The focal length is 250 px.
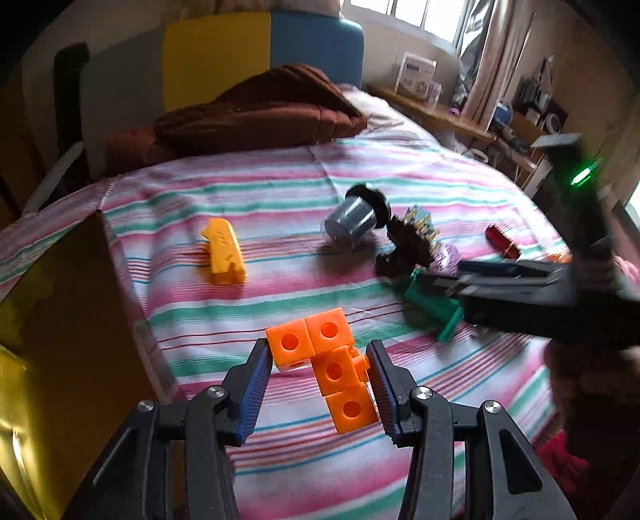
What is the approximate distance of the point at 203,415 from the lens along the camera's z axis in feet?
0.203

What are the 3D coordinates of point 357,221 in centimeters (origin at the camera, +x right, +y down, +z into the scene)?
(3.8, -5.7, 23.5)

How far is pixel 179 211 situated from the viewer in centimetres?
25.5

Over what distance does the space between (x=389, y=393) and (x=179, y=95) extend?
0.968 meters

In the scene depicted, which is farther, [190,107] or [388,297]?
[190,107]

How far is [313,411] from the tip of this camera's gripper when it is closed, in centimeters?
6.6

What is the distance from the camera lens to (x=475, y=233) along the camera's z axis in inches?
12.78

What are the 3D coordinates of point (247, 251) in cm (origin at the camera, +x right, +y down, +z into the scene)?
(-7.1, -2.8, 23.7)

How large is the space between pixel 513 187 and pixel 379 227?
23.69 inches

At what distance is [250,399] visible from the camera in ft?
0.258

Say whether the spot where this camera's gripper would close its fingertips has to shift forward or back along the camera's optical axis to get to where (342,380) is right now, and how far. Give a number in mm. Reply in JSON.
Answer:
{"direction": "back", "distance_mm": 27}

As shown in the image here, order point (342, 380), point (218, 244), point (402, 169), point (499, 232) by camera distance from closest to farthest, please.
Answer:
point (342, 380) → point (218, 244) → point (499, 232) → point (402, 169)

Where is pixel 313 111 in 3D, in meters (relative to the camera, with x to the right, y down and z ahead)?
(-0.009, -0.291, 0.353)

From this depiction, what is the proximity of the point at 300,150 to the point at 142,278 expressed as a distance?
31.5 centimetres

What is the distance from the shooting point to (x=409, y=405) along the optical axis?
0.232 ft

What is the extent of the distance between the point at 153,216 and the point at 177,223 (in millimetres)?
50

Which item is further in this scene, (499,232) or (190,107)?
(190,107)

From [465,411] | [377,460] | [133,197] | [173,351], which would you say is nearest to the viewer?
[465,411]

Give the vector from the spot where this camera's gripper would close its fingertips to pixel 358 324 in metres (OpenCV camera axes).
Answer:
(0.035, 0.004, 0.078)

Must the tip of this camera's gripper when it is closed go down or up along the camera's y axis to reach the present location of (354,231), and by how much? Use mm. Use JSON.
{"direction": "up", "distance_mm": 81}

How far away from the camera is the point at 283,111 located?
337 mm

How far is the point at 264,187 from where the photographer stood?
303 millimetres

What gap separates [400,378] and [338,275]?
0.160 m

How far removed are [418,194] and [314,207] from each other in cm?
18.7

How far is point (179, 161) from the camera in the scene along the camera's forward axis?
32.5 cm

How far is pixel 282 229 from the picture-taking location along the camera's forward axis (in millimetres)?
262
